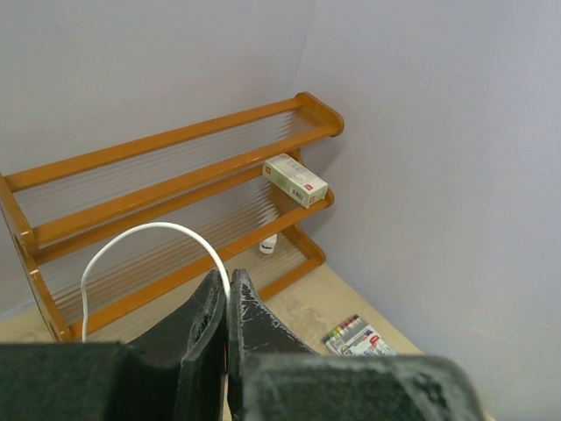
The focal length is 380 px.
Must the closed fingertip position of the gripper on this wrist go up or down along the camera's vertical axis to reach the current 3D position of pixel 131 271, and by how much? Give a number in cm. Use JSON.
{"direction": "down", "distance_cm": 8.3}

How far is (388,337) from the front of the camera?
2.355ft

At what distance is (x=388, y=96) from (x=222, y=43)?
0.28 meters

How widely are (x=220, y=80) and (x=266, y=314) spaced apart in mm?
538

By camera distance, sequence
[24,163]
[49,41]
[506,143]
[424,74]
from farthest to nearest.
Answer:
[424,74], [506,143], [24,163], [49,41]

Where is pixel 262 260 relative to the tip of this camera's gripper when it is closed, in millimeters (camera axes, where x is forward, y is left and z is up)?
(620, 18, -76)

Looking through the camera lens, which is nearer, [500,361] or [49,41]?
[49,41]

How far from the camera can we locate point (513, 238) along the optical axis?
577mm

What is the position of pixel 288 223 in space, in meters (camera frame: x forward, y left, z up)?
(0.641, -0.013, -0.022)

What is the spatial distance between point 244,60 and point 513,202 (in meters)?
0.45

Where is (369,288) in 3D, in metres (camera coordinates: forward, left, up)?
(0.799, -0.183, -0.161)

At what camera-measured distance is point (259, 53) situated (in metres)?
0.60

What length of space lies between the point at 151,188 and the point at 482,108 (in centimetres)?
45.7

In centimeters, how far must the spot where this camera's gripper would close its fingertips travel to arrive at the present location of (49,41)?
36.3

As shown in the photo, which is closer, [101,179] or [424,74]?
[101,179]

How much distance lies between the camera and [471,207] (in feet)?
1.98

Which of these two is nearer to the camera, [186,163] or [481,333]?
[186,163]

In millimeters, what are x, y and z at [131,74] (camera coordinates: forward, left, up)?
(455, 186, 168)

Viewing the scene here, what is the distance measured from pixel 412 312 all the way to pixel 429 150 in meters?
0.32

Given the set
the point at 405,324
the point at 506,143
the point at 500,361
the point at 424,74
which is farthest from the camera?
the point at 405,324

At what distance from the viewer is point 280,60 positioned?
0.65m

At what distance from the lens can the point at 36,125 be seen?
0.41m

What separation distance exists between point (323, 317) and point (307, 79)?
44.7 centimetres

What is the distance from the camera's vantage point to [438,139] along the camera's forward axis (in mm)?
598

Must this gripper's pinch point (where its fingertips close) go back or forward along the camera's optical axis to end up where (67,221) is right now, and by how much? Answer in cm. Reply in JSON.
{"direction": "forward", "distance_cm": 22.1}

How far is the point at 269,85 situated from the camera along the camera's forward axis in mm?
672

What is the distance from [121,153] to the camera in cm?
46.0
